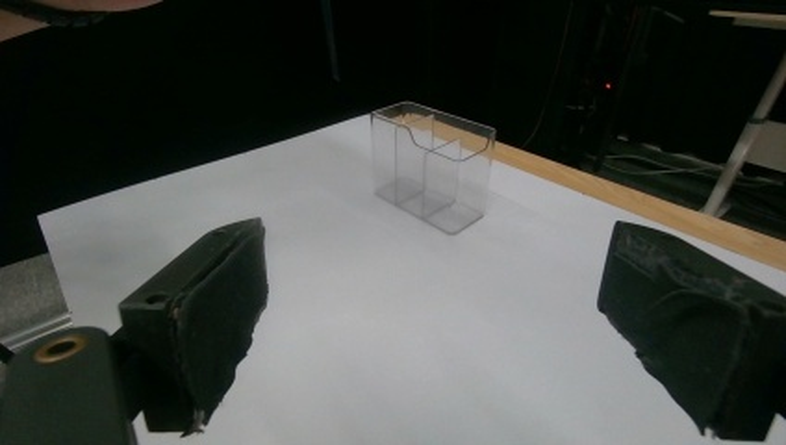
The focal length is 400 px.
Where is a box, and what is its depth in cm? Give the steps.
Pixel: (429, 134)
Edge pixels: (421, 218), (435, 109)
Apparent size = √((435 - 421)² + (218 - 109)²) = 110 px
Actual size ≈ 12.1 cm
Depth = focal length × actual size / apparent size = 400 × 12.1 / 110 = 44.0 cm
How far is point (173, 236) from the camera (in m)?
0.427
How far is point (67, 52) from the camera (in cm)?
90.4
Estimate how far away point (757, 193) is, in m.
1.702
